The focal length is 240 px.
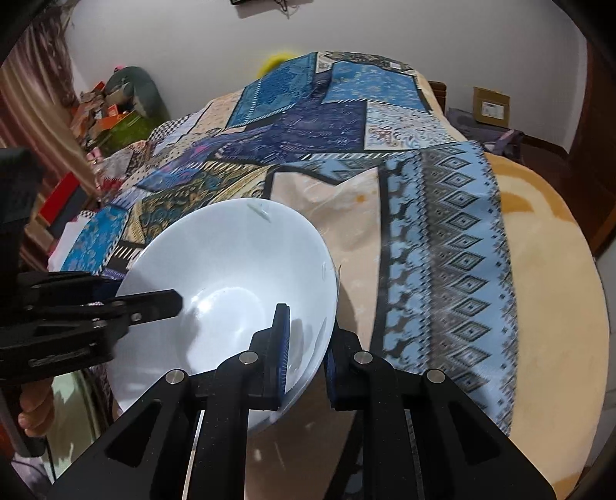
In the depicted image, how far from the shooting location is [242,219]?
6.03 inches

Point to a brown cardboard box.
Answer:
[491, 106]

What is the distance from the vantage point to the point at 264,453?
0.300 ft

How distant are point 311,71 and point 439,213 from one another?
0.51 m

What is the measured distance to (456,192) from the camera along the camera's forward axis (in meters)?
0.13

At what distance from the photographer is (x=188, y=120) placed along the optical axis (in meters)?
0.61

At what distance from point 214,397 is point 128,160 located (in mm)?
1094

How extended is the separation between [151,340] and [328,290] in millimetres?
130

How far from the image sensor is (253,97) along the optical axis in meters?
0.55

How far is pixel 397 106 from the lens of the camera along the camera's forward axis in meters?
0.32

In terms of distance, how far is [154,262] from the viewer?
0.15 metres

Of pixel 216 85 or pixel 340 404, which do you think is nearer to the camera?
pixel 340 404

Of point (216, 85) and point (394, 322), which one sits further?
point (216, 85)

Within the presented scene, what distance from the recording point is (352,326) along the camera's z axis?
133 mm

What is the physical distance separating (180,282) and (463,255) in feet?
0.63

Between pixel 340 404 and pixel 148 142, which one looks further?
pixel 148 142

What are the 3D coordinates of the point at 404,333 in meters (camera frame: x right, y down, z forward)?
(0.058, 0.044, 0.120)

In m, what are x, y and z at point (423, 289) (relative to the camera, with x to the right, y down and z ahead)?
(0.075, 0.021, 0.131)
